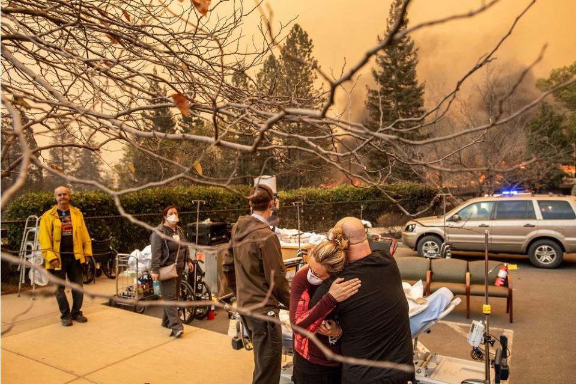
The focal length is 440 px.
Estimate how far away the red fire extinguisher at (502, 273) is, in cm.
755.3
